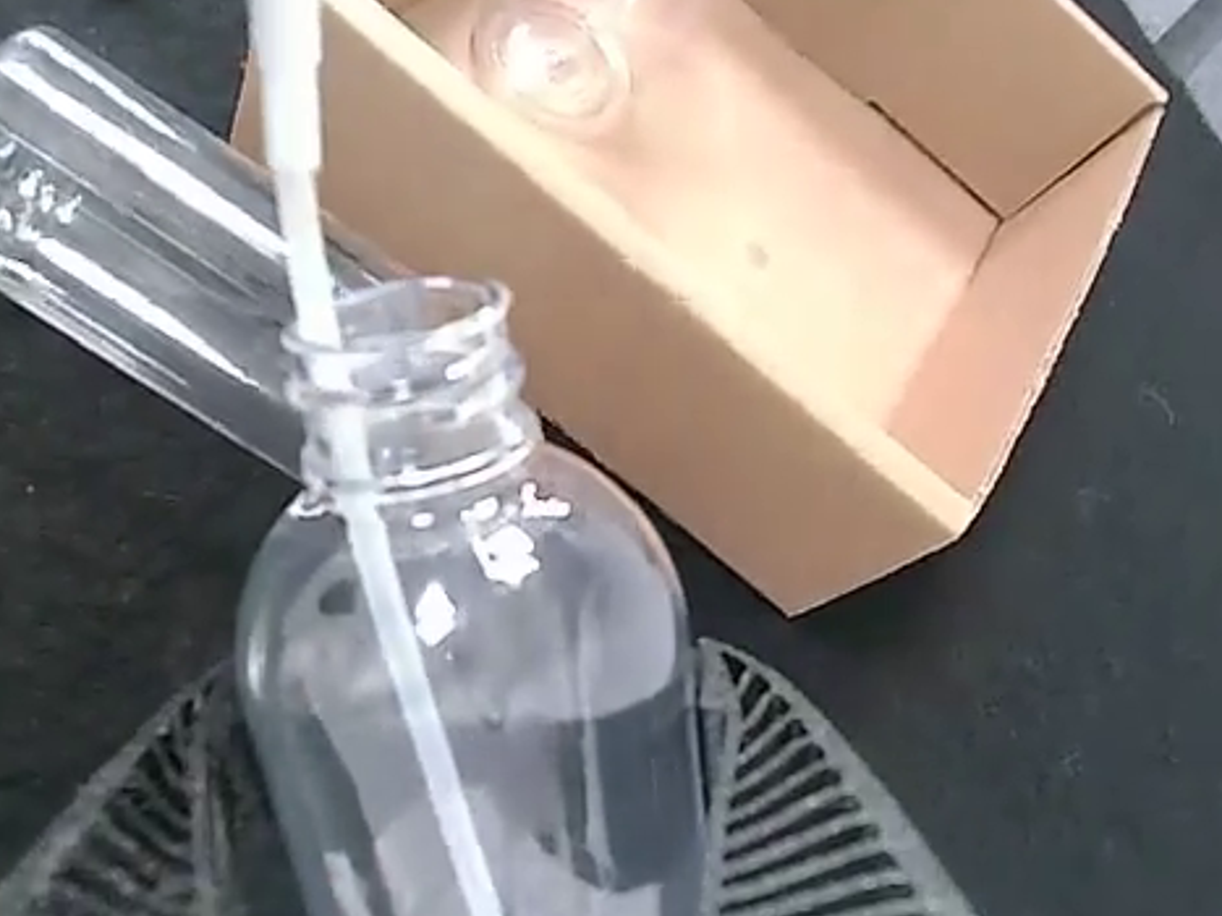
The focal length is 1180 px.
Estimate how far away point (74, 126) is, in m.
0.195
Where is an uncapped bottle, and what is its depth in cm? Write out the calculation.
Position in the image: (121, 213)
Opposite edges: (84, 346), (217, 139)
Apparent span = √((217 - 84)² + (346 - 139)²) = 246 px
Real span ≈ 4.3 cm
Depth = focal length · real span / apparent span = 1180 · 4.3 / 246 = 20.6 cm
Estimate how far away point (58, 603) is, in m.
0.199
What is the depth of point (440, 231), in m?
0.226
